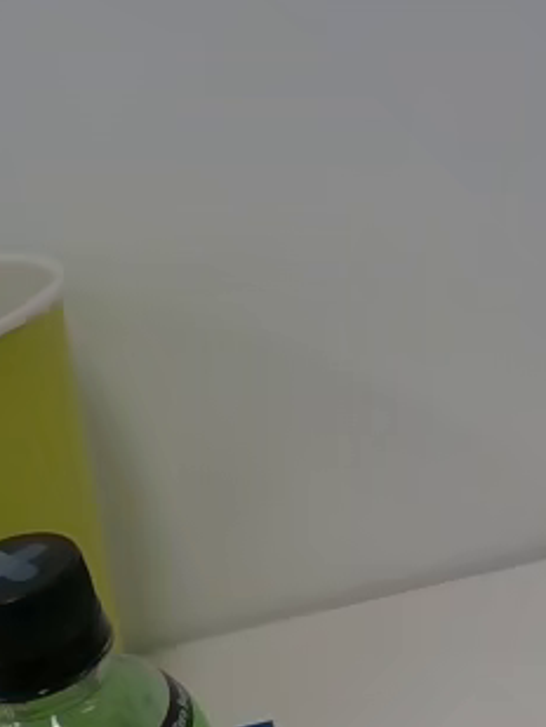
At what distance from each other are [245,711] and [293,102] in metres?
0.286

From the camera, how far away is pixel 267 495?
48.8 centimetres

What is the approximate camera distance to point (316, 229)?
0.443m

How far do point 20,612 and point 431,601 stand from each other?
0.367m

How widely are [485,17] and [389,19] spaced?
44 mm

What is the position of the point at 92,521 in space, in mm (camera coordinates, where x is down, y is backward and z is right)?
(63, -362, -71)

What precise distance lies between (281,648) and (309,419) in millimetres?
125

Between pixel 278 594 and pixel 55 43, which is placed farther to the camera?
pixel 278 594

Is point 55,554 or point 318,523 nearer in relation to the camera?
point 55,554

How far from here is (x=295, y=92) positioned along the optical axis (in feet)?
1.385

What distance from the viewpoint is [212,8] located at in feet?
1.335

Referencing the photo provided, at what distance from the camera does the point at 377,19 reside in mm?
420

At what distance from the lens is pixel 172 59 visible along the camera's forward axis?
410 millimetres

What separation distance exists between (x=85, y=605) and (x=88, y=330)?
0.273 m

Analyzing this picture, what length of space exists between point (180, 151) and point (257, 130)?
1.39 inches

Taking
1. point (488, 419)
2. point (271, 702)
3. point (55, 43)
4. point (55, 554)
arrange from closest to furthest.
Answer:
point (55, 554), point (55, 43), point (271, 702), point (488, 419)

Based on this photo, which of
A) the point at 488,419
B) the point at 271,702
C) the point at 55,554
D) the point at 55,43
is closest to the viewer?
the point at 55,554

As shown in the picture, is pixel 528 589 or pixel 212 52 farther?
pixel 528 589

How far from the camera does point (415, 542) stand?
1.683 feet

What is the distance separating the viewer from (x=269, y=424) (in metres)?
0.475

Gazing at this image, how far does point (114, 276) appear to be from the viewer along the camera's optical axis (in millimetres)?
436

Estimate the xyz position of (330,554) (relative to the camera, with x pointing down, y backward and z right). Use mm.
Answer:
(107, -506, 32)

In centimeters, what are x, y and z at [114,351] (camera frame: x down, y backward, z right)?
(-0.4, -44.9, -7.6)
